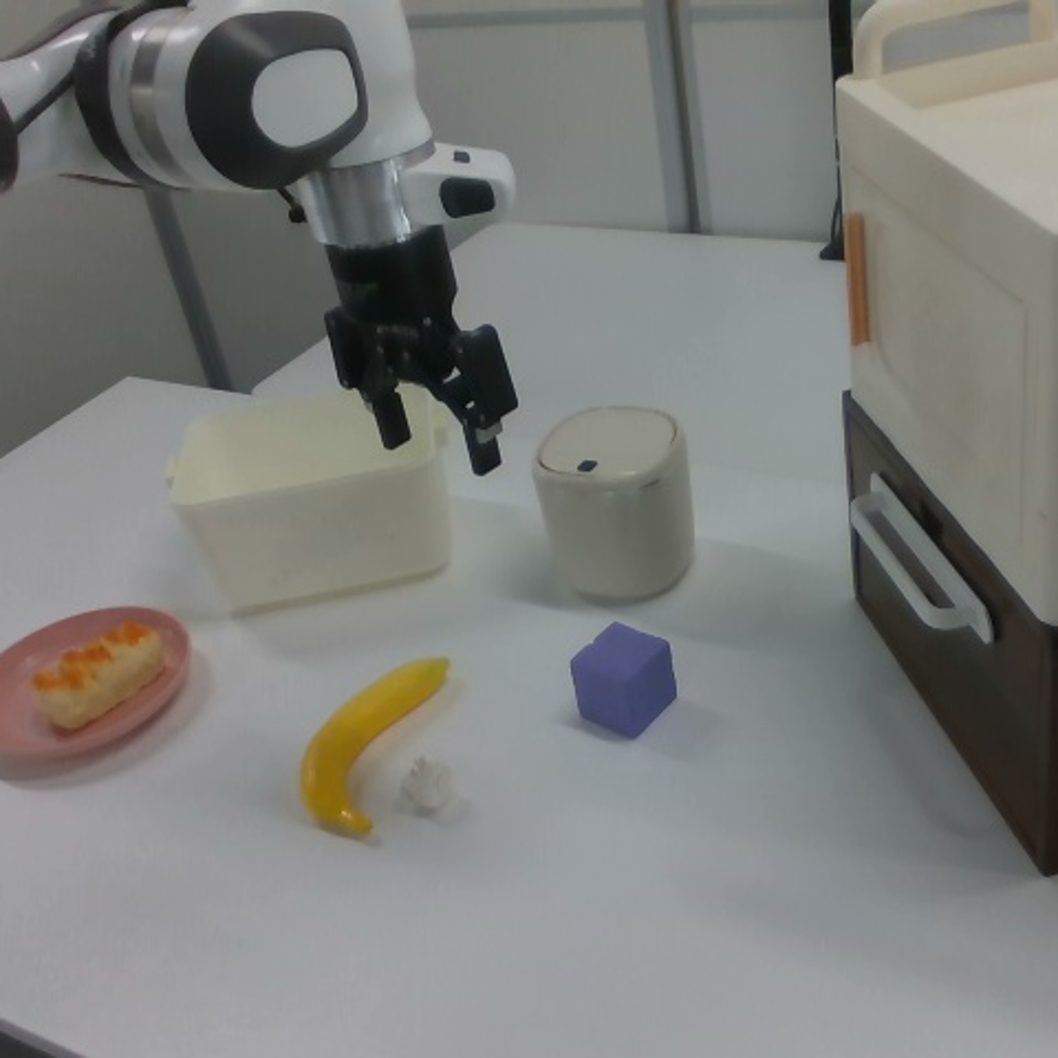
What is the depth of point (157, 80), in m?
0.691
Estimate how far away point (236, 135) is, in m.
0.693
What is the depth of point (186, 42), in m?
0.685
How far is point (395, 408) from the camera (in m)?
0.946
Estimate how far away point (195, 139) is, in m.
0.692
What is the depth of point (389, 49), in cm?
76.8
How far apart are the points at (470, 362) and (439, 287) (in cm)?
5.3
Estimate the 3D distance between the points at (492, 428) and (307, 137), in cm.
23.4
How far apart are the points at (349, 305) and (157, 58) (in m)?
0.195
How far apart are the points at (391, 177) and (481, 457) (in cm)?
19.3
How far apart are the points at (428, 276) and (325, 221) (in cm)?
7.1
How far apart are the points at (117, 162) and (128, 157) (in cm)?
1.4
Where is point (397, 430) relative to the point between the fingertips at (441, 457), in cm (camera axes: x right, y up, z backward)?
-3.5, 2.0, -2.1
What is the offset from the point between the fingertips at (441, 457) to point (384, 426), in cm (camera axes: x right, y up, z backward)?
-4.2, 2.2, -1.0
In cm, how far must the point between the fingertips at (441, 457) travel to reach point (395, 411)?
5.1
